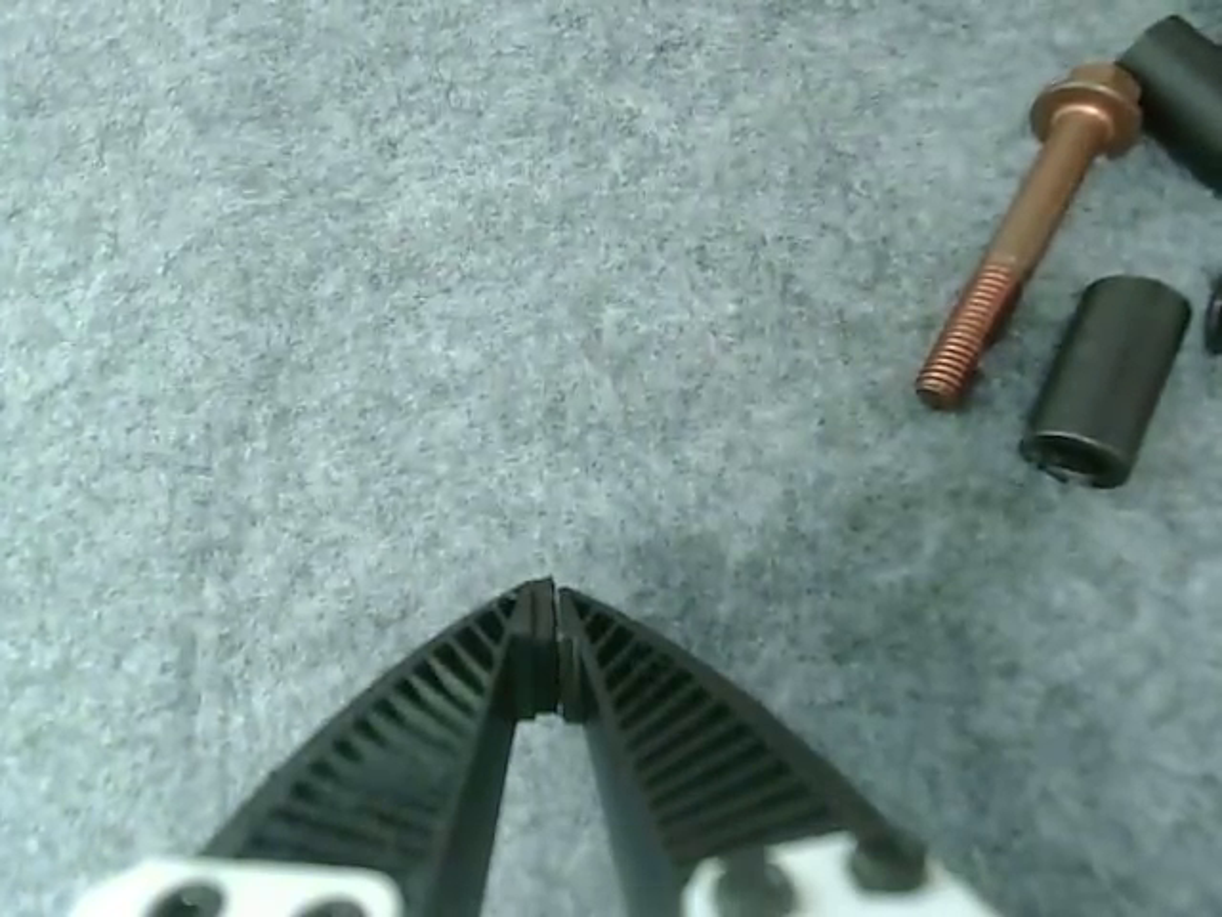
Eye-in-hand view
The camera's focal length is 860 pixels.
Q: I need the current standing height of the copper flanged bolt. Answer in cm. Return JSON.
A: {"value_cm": 1.6}
